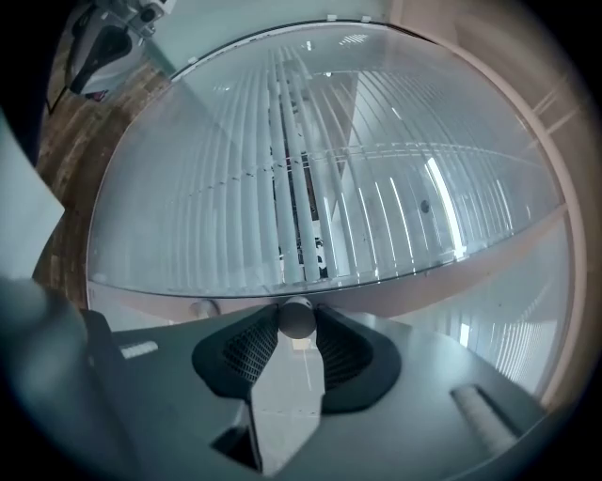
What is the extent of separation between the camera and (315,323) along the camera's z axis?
3.70 inches

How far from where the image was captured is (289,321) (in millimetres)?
96

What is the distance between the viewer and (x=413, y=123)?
0.401ft
